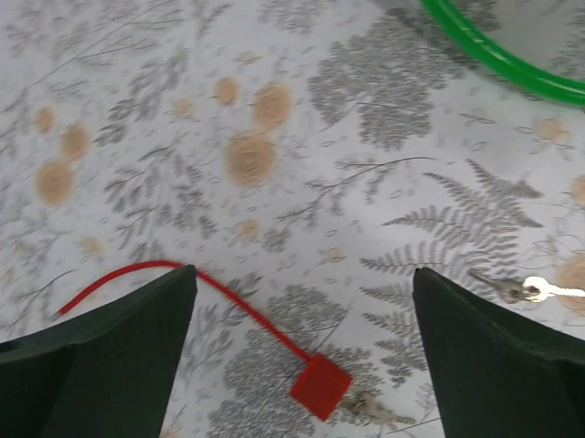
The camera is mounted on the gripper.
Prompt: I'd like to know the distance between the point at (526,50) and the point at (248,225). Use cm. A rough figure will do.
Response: 22 cm

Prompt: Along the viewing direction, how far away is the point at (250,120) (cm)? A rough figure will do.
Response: 29 cm

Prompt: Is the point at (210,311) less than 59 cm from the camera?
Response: yes

